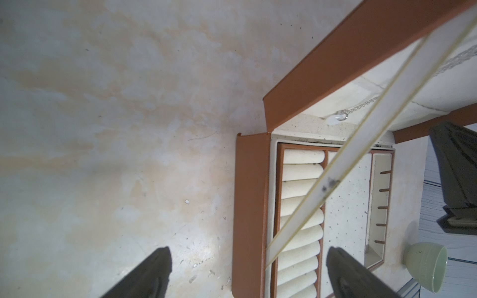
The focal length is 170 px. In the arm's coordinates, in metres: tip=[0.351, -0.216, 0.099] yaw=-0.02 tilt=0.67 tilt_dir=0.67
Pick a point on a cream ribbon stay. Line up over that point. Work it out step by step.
Cream ribbon stay: pixel (322, 185)
Going straight down, the gripper lands at: (200, 206)
Gap right in the image ≈ 0.037 m
Gap up in the image ≈ 0.036 m
Image right, in the arm's axes = (cos(yaw), sin(yaw)) = (cos(-0.02), sin(-0.02)) = (1.000, -0.020)
Image up, in the arm's axes = (-sin(yaw), cos(yaw)) = (0.020, 1.000)
Move = gap right * image right + gap up * image up = 0.037 * (1.000, -0.020) + 0.036 * (0.020, 1.000) = (0.038, 0.035) m
Goal = tip + move = (0.351, -0.216) + (0.038, 0.035) = (0.389, -0.181) m
Length of the move = sqrt(0.038^2 + 0.035^2) = 0.052 m
Lined up before moving (within 0.02 m)? 0.052 >= 0.02, so no
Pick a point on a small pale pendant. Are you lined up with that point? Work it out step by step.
Small pale pendant: pixel (338, 118)
Going straight down, the gripper lands at: (200, 206)
Gap right in the image ≈ 0.104 m
Gap up in the image ≈ 0.079 m
Image right, in the arm's axes = (cos(yaw), sin(yaw)) = (cos(-0.02), sin(-0.02)) = (1.000, -0.020)
Image up, in the arm's axes = (-sin(yaw), cos(yaw)) = (0.020, 1.000)
Move = gap right * image right + gap up * image up = 0.104 * (1.000, -0.020) + 0.079 * (0.020, 1.000) = (0.106, 0.077) m
Goal = tip + move = (0.351, -0.216) + (0.106, 0.077) = (0.457, -0.139) m
Length of the move = sqrt(0.106^2 + 0.077^2) = 0.131 m
Lined up (within 0.02 m)? 0.131 >= 0.02, so no
